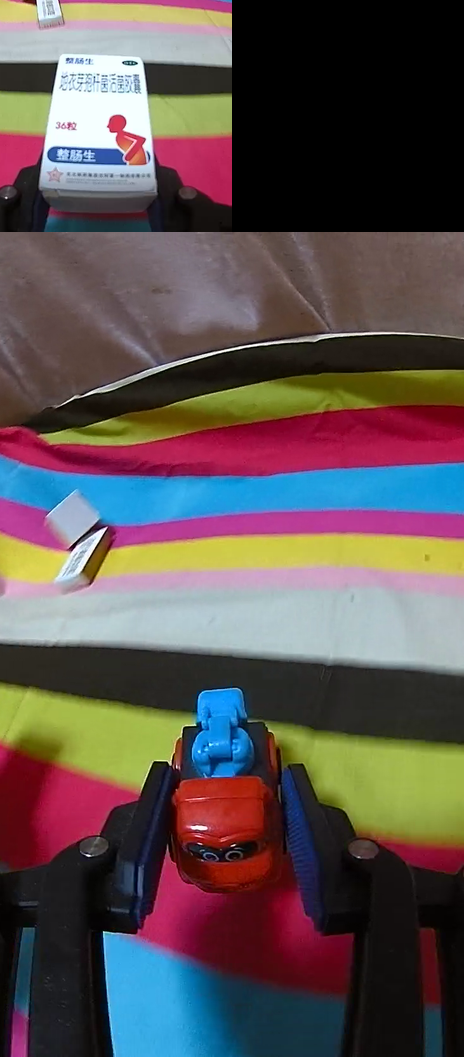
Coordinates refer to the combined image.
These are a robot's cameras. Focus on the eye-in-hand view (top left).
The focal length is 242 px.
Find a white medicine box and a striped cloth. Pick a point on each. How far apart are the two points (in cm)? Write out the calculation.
White medicine box: pixel (98, 130), depth: about 10.3 cm
Striped cloth: pixel (212, 44), depth: about 26.6 cm
Gap in the image plane: about 15.7 cm
Depth gap = 26.6 - 10.3 = 16.3 cm
Total distance = sqrt(gap in the image plane^2 + depth gap^2) = sqrt(15.7^2 + 16.3^2) = 22.6 cm
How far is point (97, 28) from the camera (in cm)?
28.5
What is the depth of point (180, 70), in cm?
23.3
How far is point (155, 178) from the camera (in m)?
0.089
